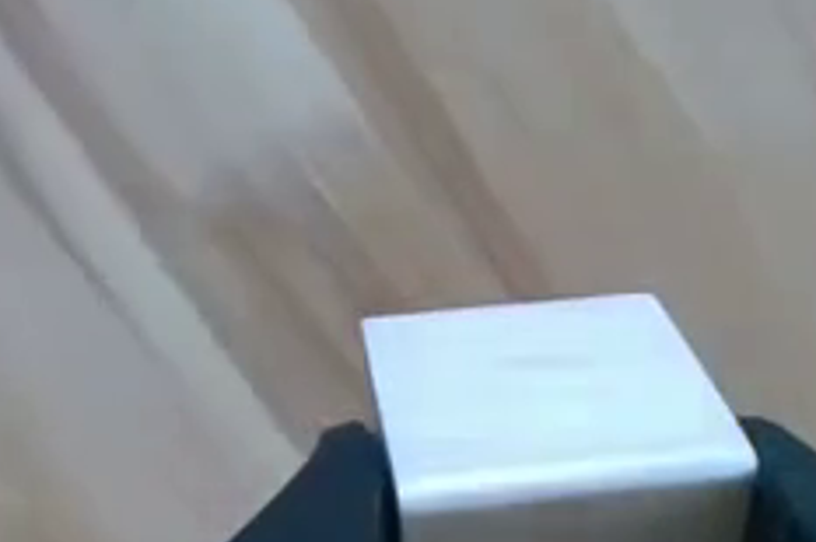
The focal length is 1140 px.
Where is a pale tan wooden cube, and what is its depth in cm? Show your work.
Position in the image: (551, 473)
Opposite edges: (399, 527), (747, 488)
Apparent span = sqrt((747 - 399)^2 + (527 - 488)^2) = 350 px
True span: about 2.8 cm
Distance from the camera = focal length * true span / apparent span = 1140 * 2.8 / 350 = 9.1 cm
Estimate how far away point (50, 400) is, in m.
0.196
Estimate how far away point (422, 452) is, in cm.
9.2
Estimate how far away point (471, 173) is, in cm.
19.2
